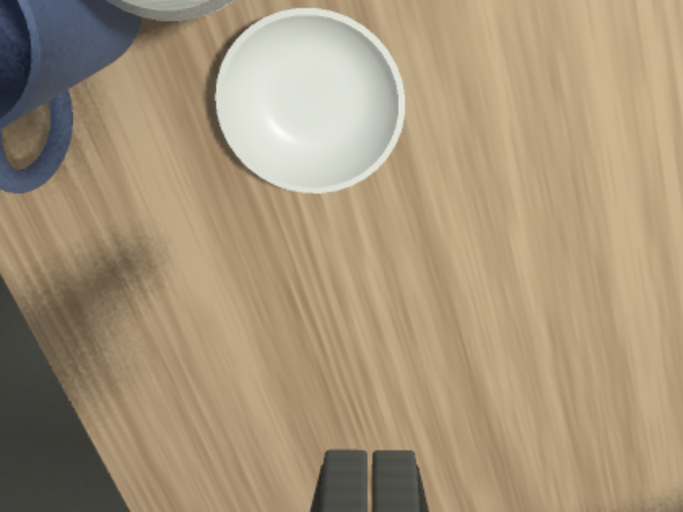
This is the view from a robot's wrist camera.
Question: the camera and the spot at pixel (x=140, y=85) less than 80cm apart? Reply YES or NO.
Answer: YES.

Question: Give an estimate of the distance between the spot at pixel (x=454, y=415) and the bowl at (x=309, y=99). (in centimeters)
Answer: 21.1

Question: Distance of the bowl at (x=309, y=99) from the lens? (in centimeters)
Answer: 35.5

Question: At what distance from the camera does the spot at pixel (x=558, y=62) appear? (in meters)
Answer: 0.342

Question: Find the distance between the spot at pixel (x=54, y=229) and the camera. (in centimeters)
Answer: 40.3

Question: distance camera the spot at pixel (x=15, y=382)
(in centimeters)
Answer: 129.9

